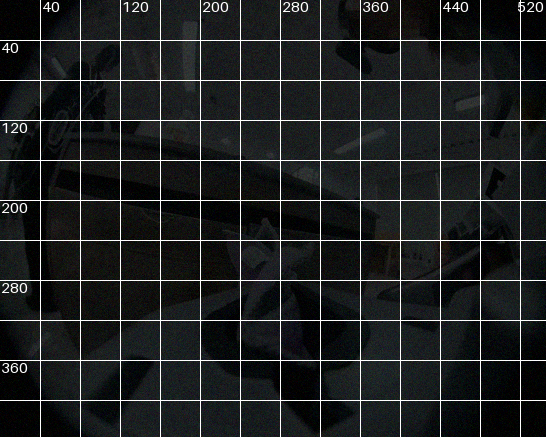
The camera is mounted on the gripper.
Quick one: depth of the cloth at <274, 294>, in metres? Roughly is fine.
Depth: 0.07 m.
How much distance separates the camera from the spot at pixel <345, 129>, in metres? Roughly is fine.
Around 2.22 m.
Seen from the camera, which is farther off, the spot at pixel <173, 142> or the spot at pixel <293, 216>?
The spot at pixel <293, 216> is further away.
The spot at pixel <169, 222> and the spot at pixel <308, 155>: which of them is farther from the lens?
Farther: the spot at pixel <308, 155>
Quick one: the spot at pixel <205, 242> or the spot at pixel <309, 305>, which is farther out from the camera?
The spot at pixel <205, 242> is deeper.
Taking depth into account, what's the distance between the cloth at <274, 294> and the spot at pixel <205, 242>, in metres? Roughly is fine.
Approximately 0.13 m.
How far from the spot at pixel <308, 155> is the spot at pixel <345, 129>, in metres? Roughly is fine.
Best guess: 1.24 m.
